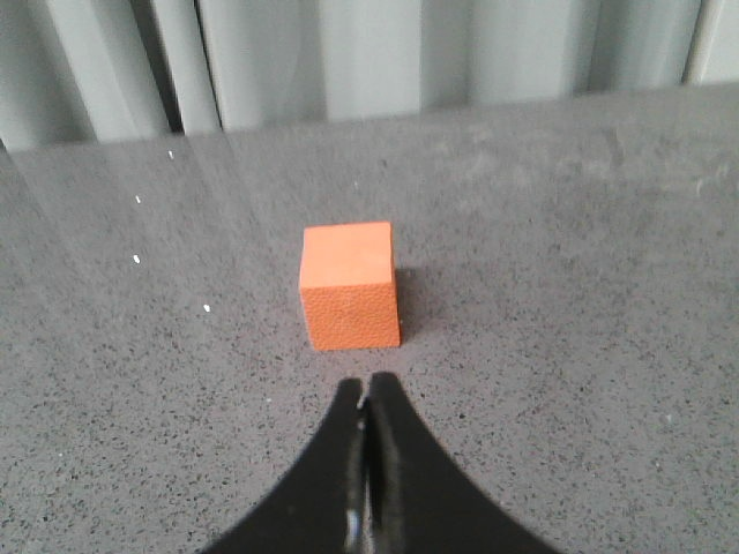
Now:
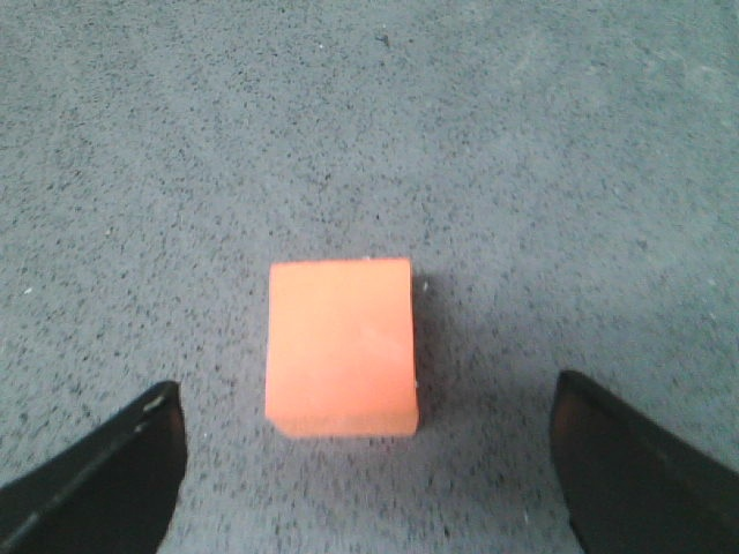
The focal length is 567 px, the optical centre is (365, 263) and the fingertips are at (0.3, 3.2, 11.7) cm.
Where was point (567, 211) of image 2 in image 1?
[505, 233]
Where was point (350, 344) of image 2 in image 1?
[352, 256]
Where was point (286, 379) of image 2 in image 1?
[313, 272]
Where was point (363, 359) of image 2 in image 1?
[359, 261]
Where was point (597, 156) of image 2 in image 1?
[525, 207]
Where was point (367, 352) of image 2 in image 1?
[363, 259]
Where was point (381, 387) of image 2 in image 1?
[370, 273]
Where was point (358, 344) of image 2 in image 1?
[357, 256]
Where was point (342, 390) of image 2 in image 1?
[346, 274]
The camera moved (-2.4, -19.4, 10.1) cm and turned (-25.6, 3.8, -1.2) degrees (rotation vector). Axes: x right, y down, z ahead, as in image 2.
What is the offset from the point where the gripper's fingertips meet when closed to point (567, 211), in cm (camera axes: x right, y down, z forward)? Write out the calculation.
Match in image 1: (505, 233)
Lens distortion: small
Without the rotation = (505, 233) rotated by (25.6, -3.8, 1.2) degrees = (485, -41)
Parallax in y = -41 - 211 = -252 px
Pixels from centre = -41 - 263 = -304 px
Depth = (focal length * move down - pixels from centre * move ahead) / parallax = (567 * (-19.4) - (-304) * 10.1) / (-252) = (-10999.8 - (-3070.4)) / (-252) = -7929.4 / (-252) = 31.5 cm
Right of the camera = (x - centre x) * depth / focal length = (567 - 365) * 31.5 / 567 = 11.2 cm
Down from the camera = (y - centre y) * depth / focal length = (211 - 263) * 31.5 / 567 = -2.9 cm
From the fingertips = (right, down, depth) - fingertips = (11.2, -2.9, 31.5) - (0.3, 3.2, 11.7) = (10.9, -6.1, 19.8) cm
Would closing now pinch that exact spot? no
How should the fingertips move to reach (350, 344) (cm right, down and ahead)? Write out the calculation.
Match in image 1: (352, 256)
Lens distortion: small
Without the rotation = (352, 256) rotated by (25.6, -3.8, 1.2) degrees = (313, -19)
Parallax in y = -19 - 344 = -363 px
Pixels from centre = -19 - 263 = -282 px
Depth = (focal length * move down - pixels from centre * move ahead) / parallax = (567 * (-19.4) - (-282) * 10.1) / (-363) = (-10999.8 - (-2848.2)) / (-363) = -8151.6 / (-363) = 22.5 cm
Right of the camera = (x - centre x) * depth / focal length = (350 - 365) * 22.5 / 567 = -0.6 cm
Down from the camera = (y - centre y) * depth / focal length = (344 - 263) * 22.5 / 567 = 3.2 cm
From the fingertips = (right, down, depth) - fingertips = (-0.6, 3.2, 22.5) - (0.3, 3.2, 11.7) = (-0.9, 0.0, 10.8) cm
Would closing now pinch that exact spot? no
